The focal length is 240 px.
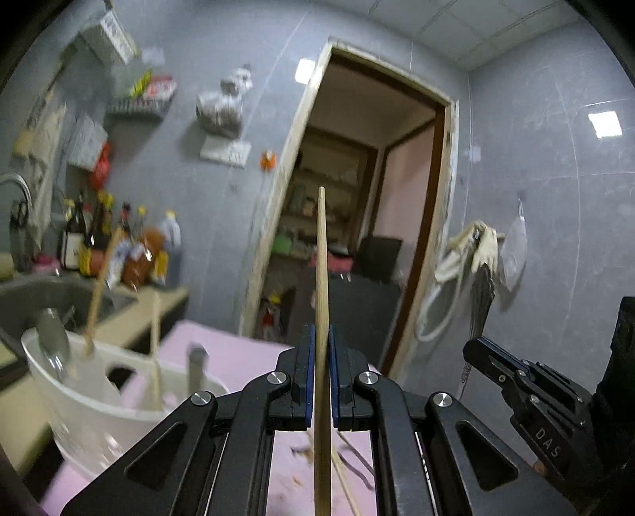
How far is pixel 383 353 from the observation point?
1412 millimetres

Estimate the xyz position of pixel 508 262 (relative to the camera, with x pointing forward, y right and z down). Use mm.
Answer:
(660, 657, -18)

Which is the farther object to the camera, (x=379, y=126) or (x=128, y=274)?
(x=379, y=126)

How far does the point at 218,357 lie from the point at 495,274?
94.1cm

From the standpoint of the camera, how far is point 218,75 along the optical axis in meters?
0.68

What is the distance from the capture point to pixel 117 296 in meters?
0.48

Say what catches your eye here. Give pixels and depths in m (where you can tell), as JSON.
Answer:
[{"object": "long pale wooden chopstick", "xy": [322, 286], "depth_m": 0.136}, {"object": "pink tablecloth", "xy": [238, 357], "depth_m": 0.427}, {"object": "white perforated utensil holder", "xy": [91, 413]}]

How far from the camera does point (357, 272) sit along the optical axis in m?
1.74

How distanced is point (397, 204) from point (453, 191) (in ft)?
2.40

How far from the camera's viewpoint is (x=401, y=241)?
1.39m

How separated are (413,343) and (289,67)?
130.9 cm

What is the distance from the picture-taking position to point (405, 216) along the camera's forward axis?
1552 millimetres

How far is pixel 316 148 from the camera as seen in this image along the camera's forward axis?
2.11m

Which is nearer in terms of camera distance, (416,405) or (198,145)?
(416,405)

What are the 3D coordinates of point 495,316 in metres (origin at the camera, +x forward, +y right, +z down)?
(0.721, 0.657, 0.182)

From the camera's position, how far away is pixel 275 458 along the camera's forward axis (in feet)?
0.70

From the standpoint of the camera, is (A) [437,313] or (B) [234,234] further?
(A) [437,313]

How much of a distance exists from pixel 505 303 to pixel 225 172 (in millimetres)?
1103
